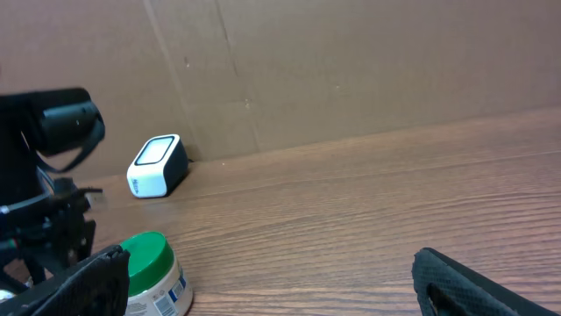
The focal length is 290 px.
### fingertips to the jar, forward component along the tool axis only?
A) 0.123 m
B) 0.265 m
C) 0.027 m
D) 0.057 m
A

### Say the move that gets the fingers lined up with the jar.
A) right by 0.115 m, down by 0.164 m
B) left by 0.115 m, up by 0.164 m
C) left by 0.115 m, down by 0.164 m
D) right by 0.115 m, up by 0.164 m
C

